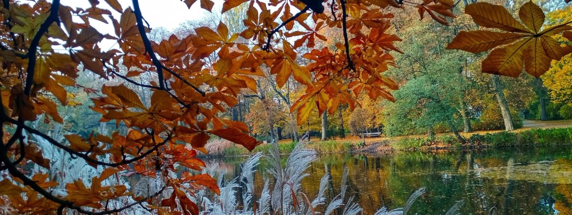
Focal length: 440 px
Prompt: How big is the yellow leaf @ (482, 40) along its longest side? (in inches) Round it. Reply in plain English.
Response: It's 7 inches long.

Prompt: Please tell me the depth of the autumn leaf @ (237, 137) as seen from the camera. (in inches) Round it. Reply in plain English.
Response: It's 40 inches away.

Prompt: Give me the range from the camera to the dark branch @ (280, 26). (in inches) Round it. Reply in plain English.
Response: Roughly 43 inches.

